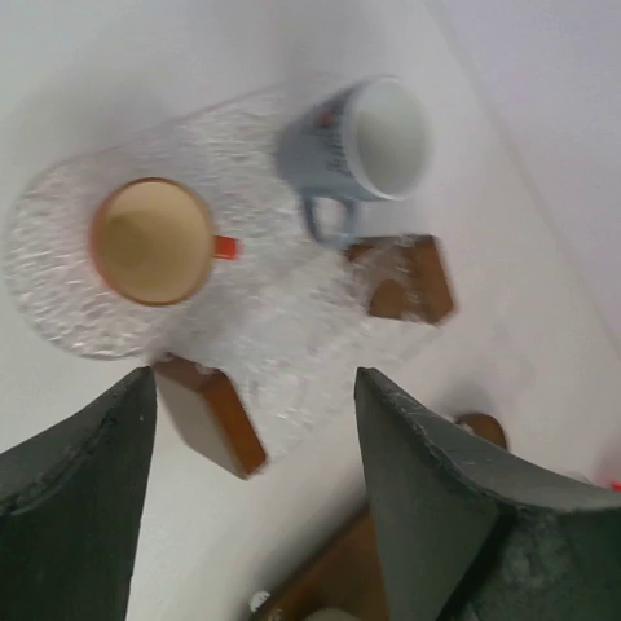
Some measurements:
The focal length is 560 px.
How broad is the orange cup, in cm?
6.6
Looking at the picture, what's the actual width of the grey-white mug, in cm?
8.7
